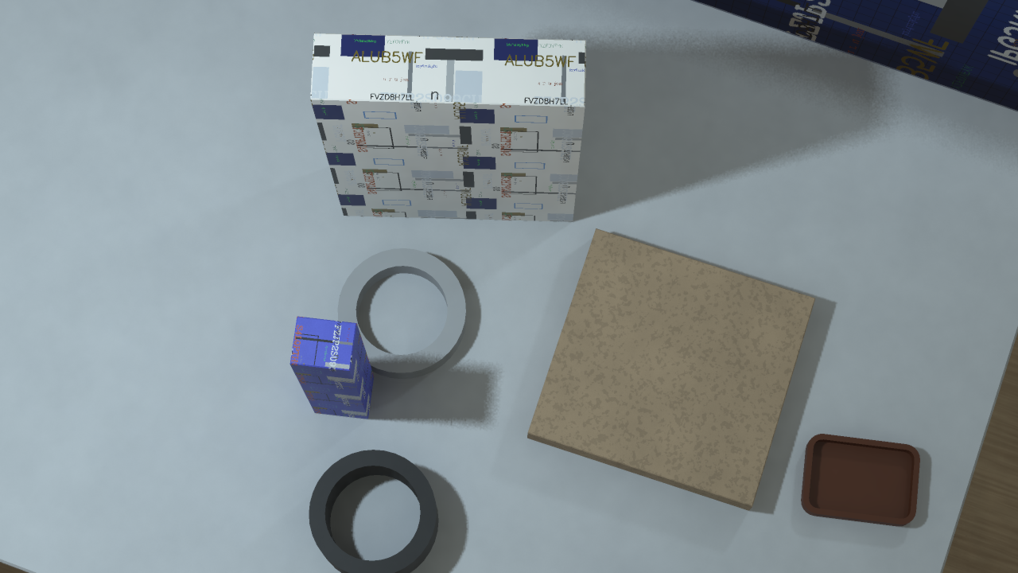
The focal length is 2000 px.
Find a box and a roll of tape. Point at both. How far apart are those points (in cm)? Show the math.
Box: pixel (672, 369), depth ≈ 164.5 cm
Roll of tape: pixel (426, 270), depth ≈ 166.8 cm
Difference in the image plane ≈ 21.9 cm
Depth difference = 166.8 - 164.5 = 2.3 cm
Straight-line distance = sqrt(difference in the image plane^2 + depth difference^2) = sqrt(21.9^2 + 2.3^2) = 22.0 cm
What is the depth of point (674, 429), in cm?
163.2
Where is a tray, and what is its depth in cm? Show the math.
Location: (860, 480)
Edges: (803, 473), (917, 487)
Span in pixels = sqrt((917 - 803)^2 + (487 - 473)^2) = 115 px
Real span ≈ 9.4 cm
Depth = focal length * real span / span in pixels = 2000 * 9.4 / 115 = 163.5 cm
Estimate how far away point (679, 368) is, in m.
1.645
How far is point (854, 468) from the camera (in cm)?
164.7
